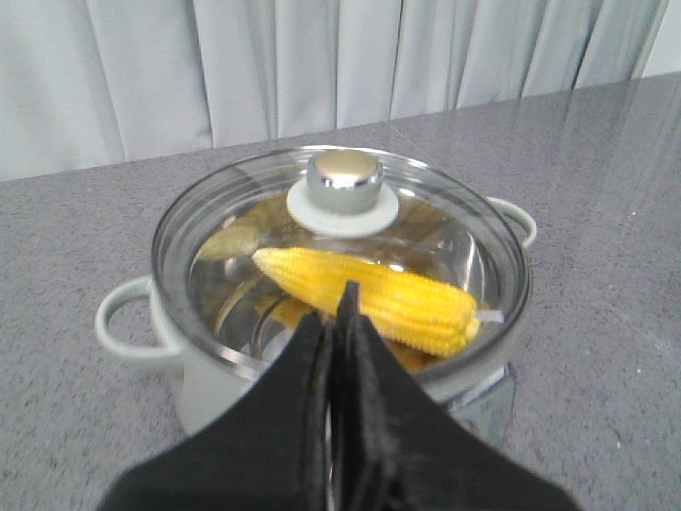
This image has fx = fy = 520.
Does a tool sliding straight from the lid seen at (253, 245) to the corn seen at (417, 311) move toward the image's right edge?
Yes
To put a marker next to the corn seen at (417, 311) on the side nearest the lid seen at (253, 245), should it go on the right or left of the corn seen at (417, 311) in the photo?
Left
